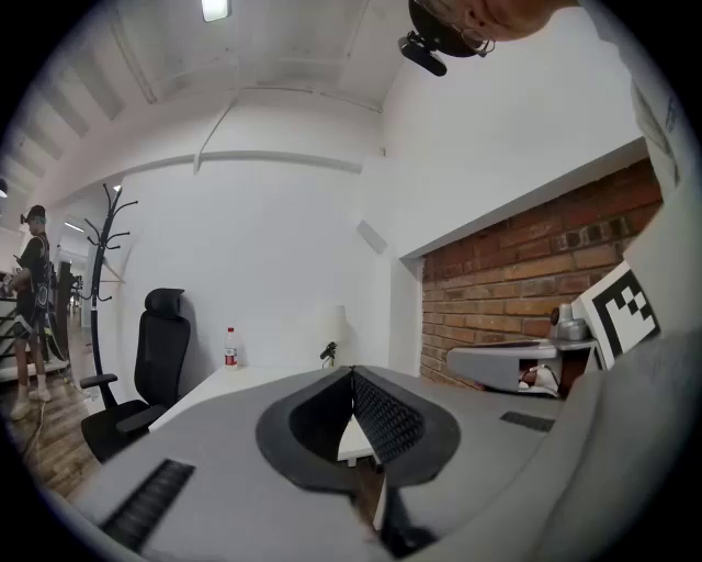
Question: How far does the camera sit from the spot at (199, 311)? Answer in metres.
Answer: That's 0.771 m.

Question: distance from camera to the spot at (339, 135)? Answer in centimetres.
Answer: That's 113.1 cm.

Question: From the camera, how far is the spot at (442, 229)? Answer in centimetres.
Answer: 60.3 cm, roughly.

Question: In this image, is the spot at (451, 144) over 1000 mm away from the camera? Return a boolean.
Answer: False

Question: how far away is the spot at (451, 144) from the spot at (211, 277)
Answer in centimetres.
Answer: Looks like 142.0 cm.

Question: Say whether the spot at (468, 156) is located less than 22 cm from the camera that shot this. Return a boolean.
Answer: False

